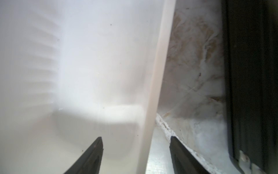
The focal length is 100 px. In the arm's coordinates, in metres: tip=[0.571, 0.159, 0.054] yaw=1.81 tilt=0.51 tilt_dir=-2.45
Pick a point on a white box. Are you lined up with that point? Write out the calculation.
White box: at (82, 60)
Spot straight below the gripper: (143, 129)
Offset right in the image ≈ -0.083 m
Offset up in the image ≈ 0.083 m
Image right, in the arm's axes = (cos(yaw), sin(yaw)) = (cos(1.81), sin(1.81)) = (-0.237, 0.972)
Image up, in the arm's axes = (-sin(yaw), cos(yaw)) = (-0.972, -0.237)
Move = offset right * image right + offset up * image up = -0.083 * (-0.237, 0.972) + 0.083 * (-0.972, -0.237) = (-0.061, -0.100) m
Target = tip + move = (0.571, 0.159) + (-0.061, -0.100) = (0.510, 0.059) m
Distance to move = sqrt((-0.061)^2 + (-0.100)^2) = 0.117 m
Lined up (within 0.02 m)? 0.117 >= 0.02, so no
